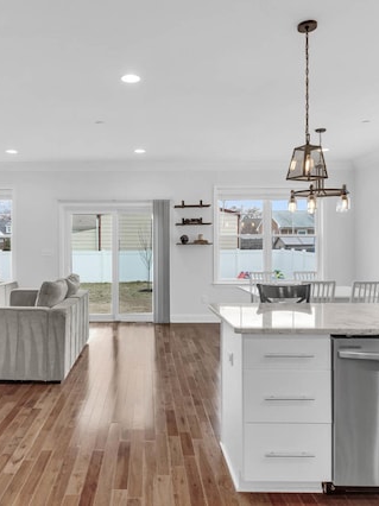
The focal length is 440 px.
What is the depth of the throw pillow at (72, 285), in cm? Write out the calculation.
Edges: (72, 273), (74, 295)
Actual size ~ 26.4 cm
Apparent size = sqrt((74 - 72)**2 + (295 - 273)**2) = 22 px
Distance from the camera = focal length * actual size / apparent size = 440 * 26.4 / 22 = 528.0 cm
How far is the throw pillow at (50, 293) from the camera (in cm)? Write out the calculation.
Edges: (37, 293), (67, 293)
Actual size ~ 28.6 cm
Apparent size = 67 - 37 = 30 px
Distance from the camera = focal length * actual size / apparent size = 440 * 28.6 / 30 = 419.5 cm
